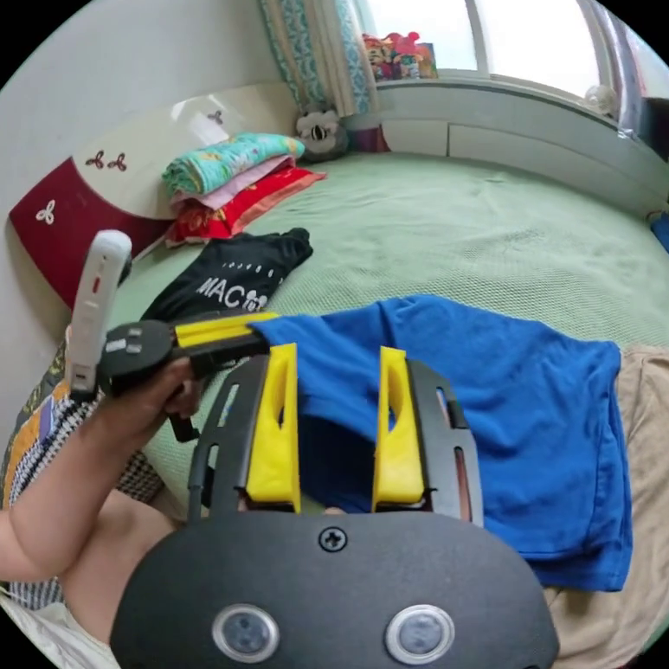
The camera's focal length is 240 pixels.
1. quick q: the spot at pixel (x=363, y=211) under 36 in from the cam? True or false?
true
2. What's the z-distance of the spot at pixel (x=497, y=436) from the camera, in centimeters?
Maybe 21.6 cm.
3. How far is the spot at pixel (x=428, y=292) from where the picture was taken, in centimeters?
Roughly 39.2 cm.
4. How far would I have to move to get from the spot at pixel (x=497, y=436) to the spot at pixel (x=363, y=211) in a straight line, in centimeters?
About 67.0 cm apart.
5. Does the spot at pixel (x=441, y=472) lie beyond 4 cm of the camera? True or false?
true
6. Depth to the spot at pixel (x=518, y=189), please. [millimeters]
Looks like 717 mm.
